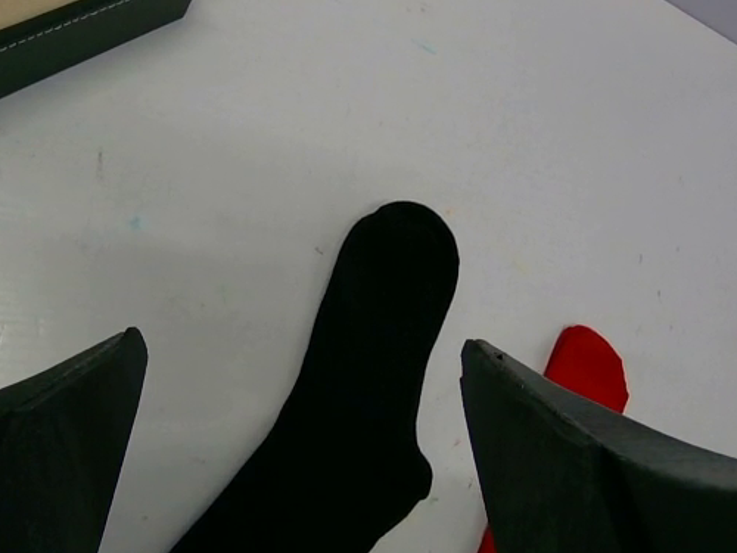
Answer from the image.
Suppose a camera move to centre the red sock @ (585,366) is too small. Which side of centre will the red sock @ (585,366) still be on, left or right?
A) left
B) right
B) right
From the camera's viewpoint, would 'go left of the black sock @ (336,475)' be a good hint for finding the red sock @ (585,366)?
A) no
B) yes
A) no
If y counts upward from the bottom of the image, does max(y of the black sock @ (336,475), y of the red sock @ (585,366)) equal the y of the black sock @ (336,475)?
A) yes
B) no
B) no
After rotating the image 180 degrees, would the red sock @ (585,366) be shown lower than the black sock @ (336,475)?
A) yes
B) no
A) yes
